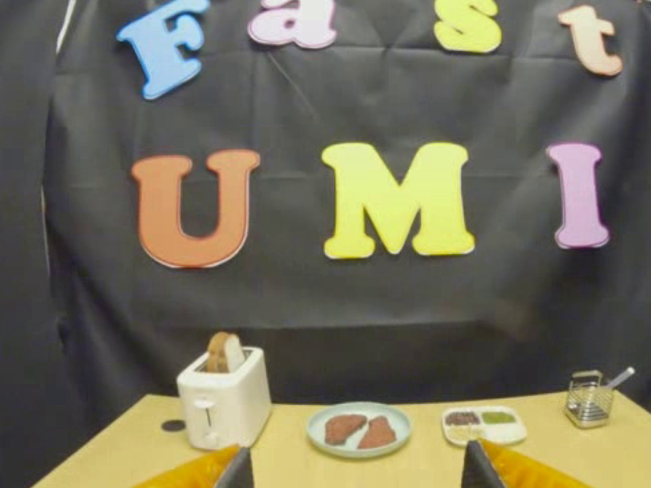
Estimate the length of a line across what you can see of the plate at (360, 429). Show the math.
Real size ≈ 19.4 cm
Edges: (306, 431), (411, 431)
Apparent size = 411 − 306 = 105 px
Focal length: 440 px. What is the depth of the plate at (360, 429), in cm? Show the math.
Distance from the camera = focal length × real size ÷ apparent size = 440 × 19.4 ÷ 105 = 81.3 cm
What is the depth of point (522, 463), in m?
0.122
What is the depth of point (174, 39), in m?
0.909
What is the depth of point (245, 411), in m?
0.725
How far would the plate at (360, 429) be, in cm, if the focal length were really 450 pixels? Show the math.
Distance from the camera = focal length × real size ÷ apparent size = 450 × 19.4 ÷ 105 = 83.1 cm
